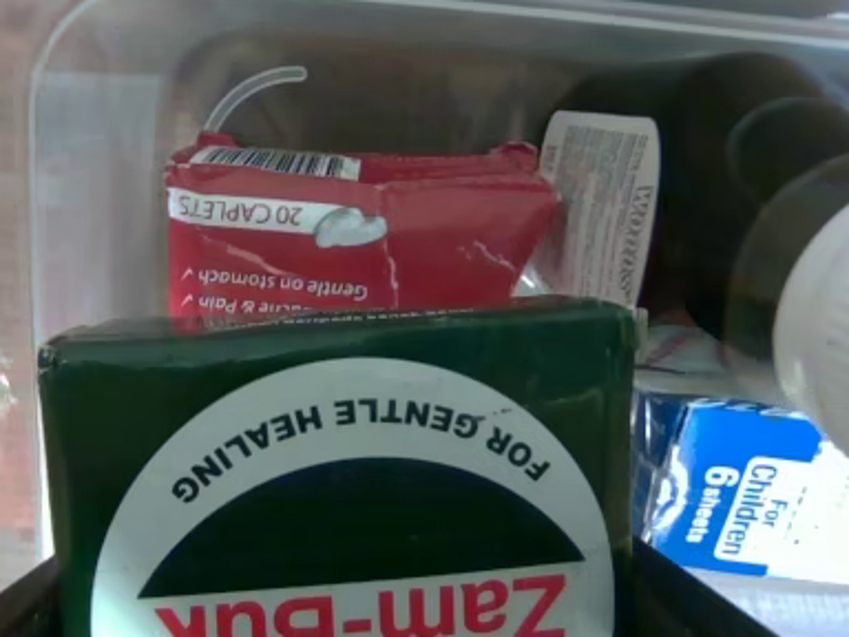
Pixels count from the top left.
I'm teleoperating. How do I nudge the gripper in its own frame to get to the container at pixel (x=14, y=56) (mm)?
The gripper-frame move from the fingertips to the container at pixel (x=14, y=56) is 69mm to the left, 56mm up and 93mm forward.
